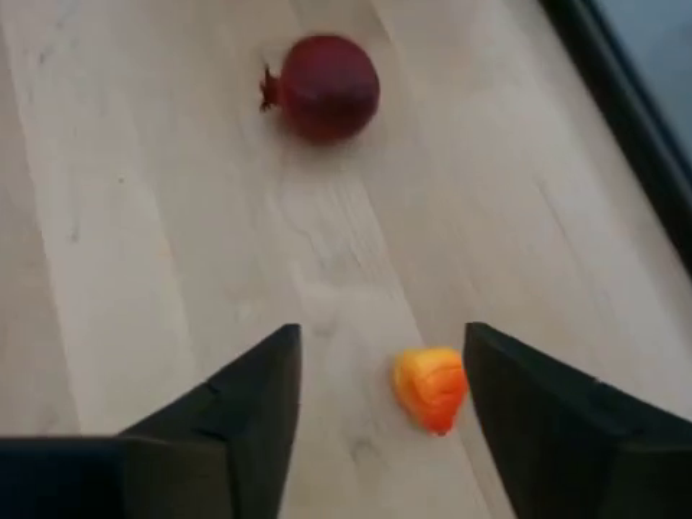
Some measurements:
Measured in the wrist cam image, the dark red ball's vertical distance from the end effector's aim line is 6 centimeters up.
The dark red ball lies to the gripper's left.
The forward distance from the fingertips along the gripper's axis to the dark red ball is 11 centimeters.
